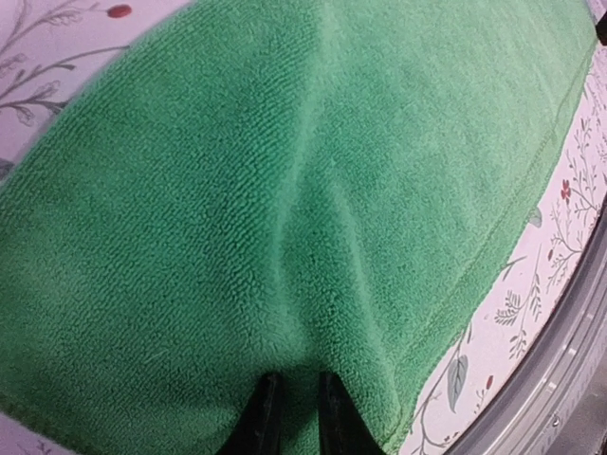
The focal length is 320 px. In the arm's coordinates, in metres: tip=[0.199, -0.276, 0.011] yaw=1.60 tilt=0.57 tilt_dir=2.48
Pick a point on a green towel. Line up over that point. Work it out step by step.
Green towel: pixel (294, 189)
Going straight down, the gripper lands at: (301, 386)
Error right in the picture ≈ -0.001 m
Error up in the picture ≈ 0.062 m
Picture right, in the arm's axes = (cos(yaw), sin(yaw)) = (cos(1.60), sin(1.60)) = (-0.029, 1.000)
Picture up, in the arm's axes = (-sin(yaw), cos(yaw)) = (-1.000, -0.029)
Move = error right * picture right + error up * picture up = -0.001 * (-0.029, 1.000) + 0.062 * (-1.000, -0.029) = (-0.062, -0.003) m
New position = tip + move = (0.199, -0.276) + (-0.062, -0.003) = (0.137, -0.279) m
Distance to move = sqrt((-0.062)^2 + (-0.003)^2) = 0.062 m
Lined up before moving (within 0.02 m)? 0.062 >= 0.02, so no
